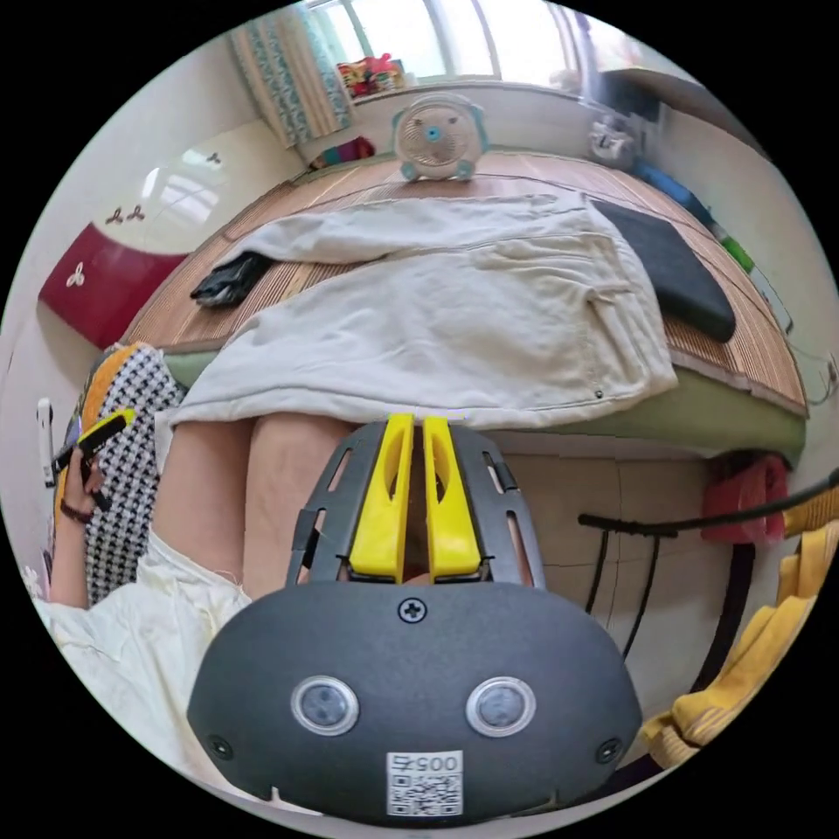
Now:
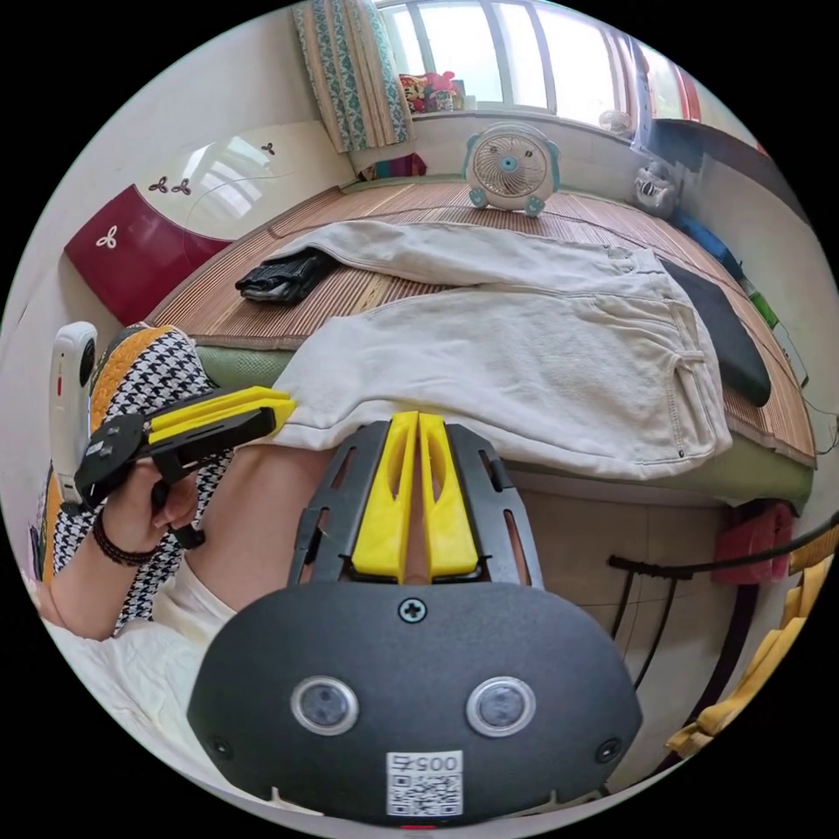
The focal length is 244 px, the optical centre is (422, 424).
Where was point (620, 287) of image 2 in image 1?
[528, 230]
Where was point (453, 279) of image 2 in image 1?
[362, 255]
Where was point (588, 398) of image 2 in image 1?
[477, 345]
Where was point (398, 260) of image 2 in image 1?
[316, 248]
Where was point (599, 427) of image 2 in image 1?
[489, 372]
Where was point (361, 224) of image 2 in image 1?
[291, 219]
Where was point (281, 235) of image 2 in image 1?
[235, 238]
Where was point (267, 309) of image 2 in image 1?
[218, 312]
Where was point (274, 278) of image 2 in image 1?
[219, 284]
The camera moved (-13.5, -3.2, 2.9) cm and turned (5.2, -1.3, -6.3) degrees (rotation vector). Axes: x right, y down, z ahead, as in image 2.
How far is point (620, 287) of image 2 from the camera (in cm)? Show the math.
Match in image 1: (528, 230)
Lens distortion: too large to triangulate
Depth ≈ 31.6 cm
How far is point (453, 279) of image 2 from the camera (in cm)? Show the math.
Match in image 1: (362, 255)
Lens distortion: too large to triangulate
Depth ≈ 42.2 cm
